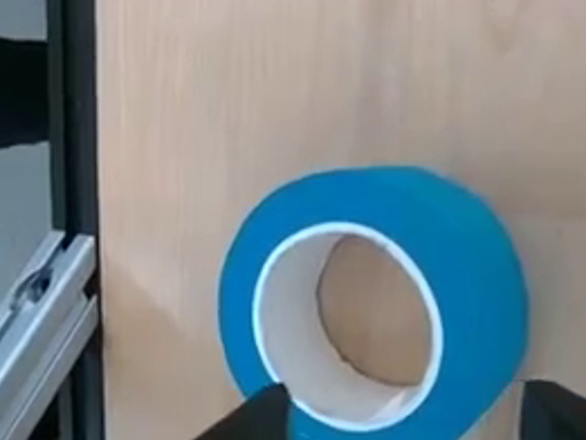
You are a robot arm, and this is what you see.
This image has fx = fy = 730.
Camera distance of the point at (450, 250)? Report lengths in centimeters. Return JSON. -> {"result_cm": 13.2}
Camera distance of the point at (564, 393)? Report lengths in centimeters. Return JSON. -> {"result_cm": 9.7}
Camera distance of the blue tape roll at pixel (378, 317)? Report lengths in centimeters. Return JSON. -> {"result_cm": 16.5}
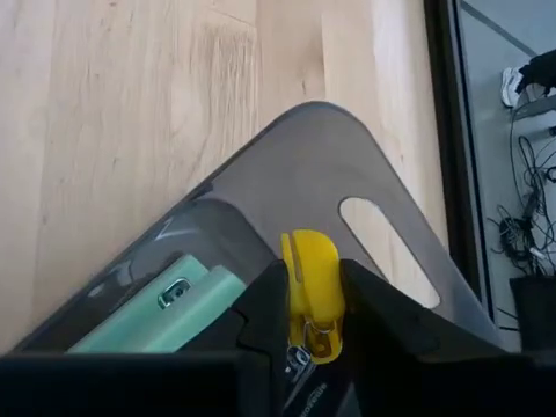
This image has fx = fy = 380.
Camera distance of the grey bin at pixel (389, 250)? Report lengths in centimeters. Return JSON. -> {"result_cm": 23.4}
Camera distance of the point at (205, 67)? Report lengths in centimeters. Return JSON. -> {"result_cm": 18.1}
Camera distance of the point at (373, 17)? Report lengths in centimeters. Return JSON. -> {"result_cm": 26.5}
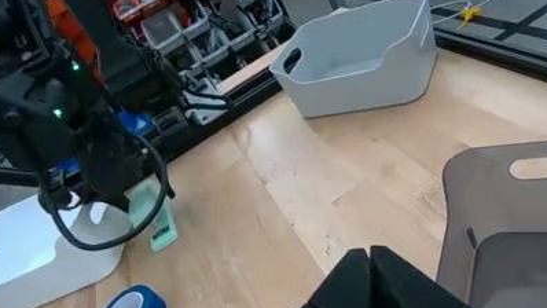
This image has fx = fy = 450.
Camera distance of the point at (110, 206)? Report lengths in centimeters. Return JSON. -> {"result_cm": 57.4}
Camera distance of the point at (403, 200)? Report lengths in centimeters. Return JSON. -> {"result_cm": 40.7}
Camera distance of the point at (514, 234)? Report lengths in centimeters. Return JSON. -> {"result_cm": 31.7}
